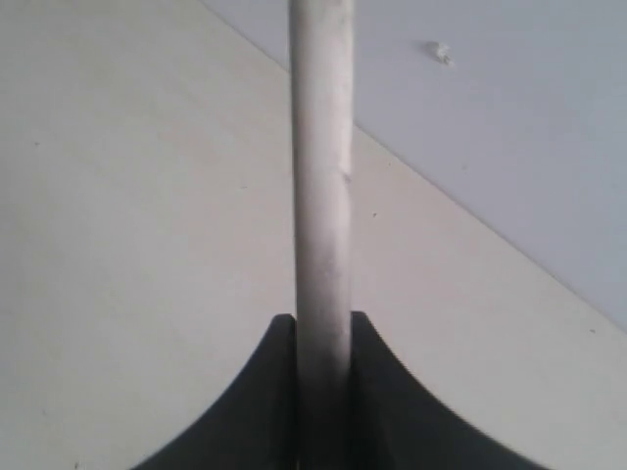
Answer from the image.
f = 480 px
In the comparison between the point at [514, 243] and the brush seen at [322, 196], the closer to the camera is the brush seen at [322, 196].
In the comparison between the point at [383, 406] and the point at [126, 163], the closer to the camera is the point at [383, 406].
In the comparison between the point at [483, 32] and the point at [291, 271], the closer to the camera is the point at [483, 32].
